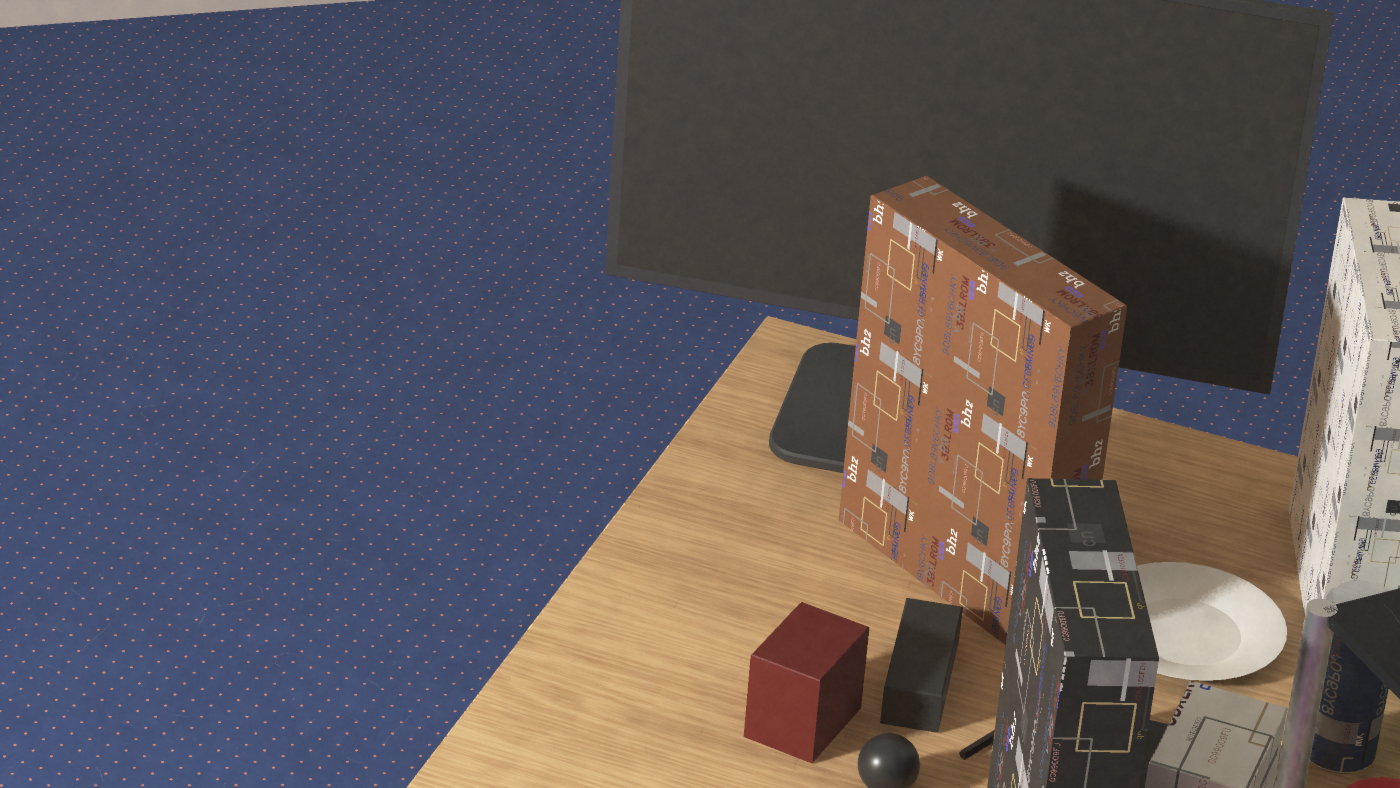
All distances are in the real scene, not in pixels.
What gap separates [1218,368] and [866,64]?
1.169 ft

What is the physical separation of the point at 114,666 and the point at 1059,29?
4.415 ft

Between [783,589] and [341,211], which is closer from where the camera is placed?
[783,589]

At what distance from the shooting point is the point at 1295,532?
3008 millimetres

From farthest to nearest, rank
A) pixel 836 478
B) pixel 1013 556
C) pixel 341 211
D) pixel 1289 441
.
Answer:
pixel 341 211, pixel 1289 441, pixel 836 478, pixel 1013 556

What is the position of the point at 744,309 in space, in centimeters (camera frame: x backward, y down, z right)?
(-444.4, -9.4, 5.0)

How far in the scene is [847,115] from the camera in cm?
298.2

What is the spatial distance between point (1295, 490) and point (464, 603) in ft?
3.80

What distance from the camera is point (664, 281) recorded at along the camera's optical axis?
3099mm

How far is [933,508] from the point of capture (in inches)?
114.23

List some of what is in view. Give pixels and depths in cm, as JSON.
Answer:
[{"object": "ball", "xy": [888, 762], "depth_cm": 270.3}]

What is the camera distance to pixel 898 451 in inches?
114.74

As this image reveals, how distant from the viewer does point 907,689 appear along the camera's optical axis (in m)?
2.78

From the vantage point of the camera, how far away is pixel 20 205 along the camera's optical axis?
453.4 centimetres

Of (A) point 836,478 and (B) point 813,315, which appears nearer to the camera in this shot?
(A) point 836,478

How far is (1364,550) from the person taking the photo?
9.292ft

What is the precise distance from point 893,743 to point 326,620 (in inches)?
51.20

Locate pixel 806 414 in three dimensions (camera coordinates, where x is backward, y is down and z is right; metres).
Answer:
(-3.104, 0.016, 0.083)
